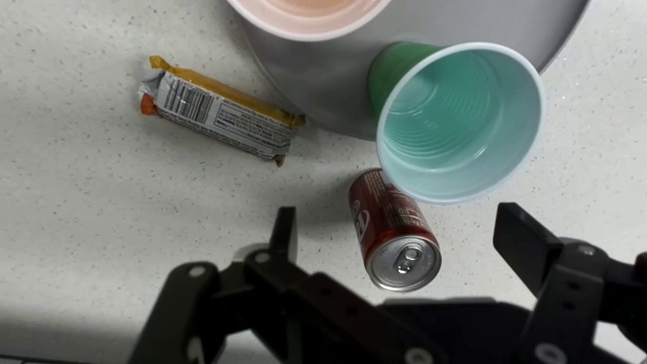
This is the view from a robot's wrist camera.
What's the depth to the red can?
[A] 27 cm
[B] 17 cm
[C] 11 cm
A
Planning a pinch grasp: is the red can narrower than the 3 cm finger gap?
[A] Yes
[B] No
B
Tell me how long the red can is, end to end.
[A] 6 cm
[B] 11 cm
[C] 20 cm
B
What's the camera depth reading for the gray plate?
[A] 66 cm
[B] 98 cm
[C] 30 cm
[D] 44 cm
C
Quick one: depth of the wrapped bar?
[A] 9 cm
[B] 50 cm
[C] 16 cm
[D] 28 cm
D
